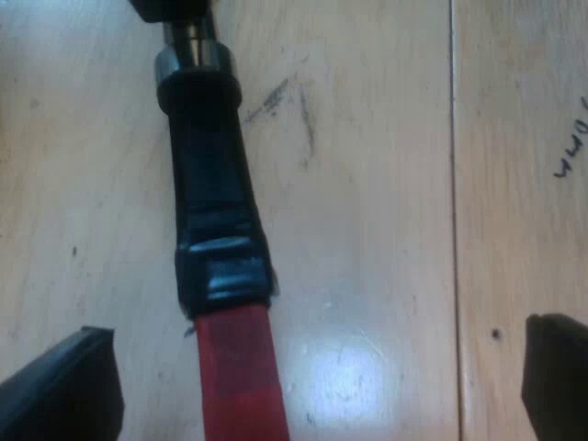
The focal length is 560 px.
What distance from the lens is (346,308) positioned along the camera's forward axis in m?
0.250

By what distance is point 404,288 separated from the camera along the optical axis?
25.3 cm

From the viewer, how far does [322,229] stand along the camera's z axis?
263 millimetres

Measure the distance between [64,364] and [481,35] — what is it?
0.275 meters

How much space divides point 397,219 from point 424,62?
90 millimetres

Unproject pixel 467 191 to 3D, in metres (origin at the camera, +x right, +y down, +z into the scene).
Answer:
(0.079, -0.021, 0.268)

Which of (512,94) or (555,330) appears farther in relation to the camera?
(512,94)

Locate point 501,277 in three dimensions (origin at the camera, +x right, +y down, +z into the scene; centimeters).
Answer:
(9.0, 2.0, 25.3)

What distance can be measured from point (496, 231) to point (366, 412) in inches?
4.04

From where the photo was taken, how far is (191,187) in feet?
0.506

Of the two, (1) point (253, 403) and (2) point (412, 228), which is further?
(2) point (412, 228)

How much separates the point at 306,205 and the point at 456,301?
82 millimetres

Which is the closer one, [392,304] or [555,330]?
[555,330]

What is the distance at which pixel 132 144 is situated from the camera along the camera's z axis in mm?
280

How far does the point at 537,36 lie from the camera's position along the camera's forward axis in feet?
0.978

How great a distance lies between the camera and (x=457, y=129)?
280 millimetres

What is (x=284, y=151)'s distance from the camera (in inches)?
10.93

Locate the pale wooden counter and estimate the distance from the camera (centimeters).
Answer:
(386, 202), 26.7 centimeters
